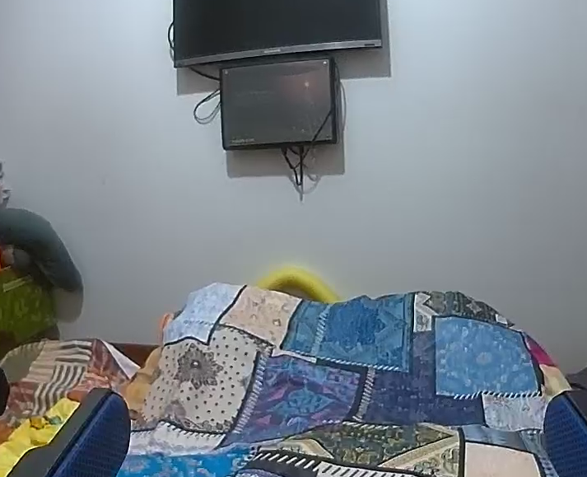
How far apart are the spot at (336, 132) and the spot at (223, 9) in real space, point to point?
0.59 m
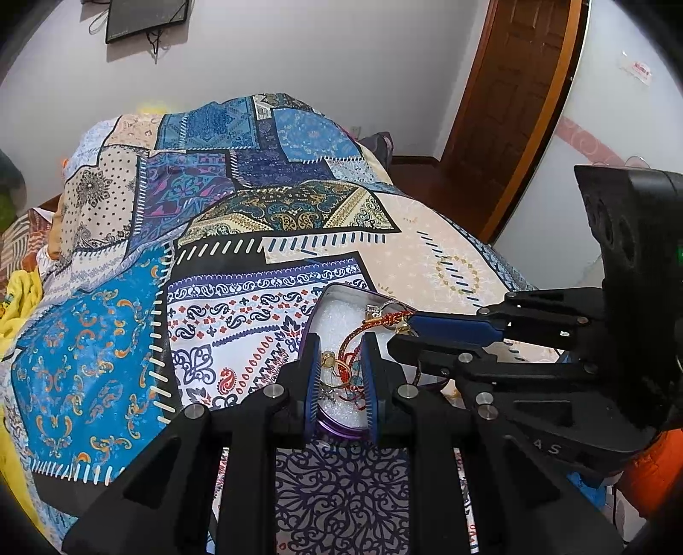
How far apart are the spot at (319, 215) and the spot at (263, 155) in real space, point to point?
0.35 m
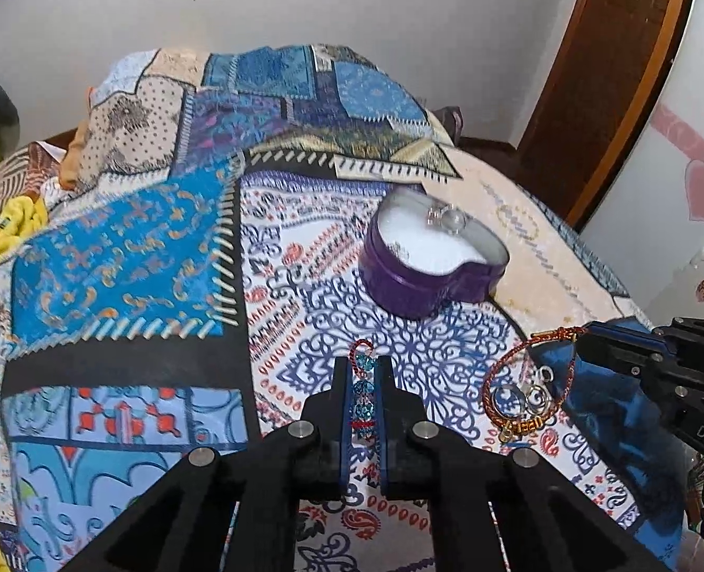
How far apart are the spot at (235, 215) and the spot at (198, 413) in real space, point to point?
0.15 m
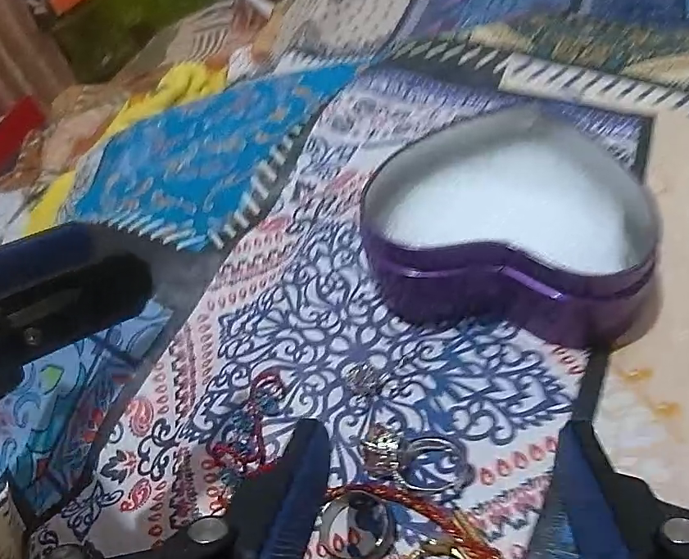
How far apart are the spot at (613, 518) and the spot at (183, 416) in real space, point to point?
0.16 m
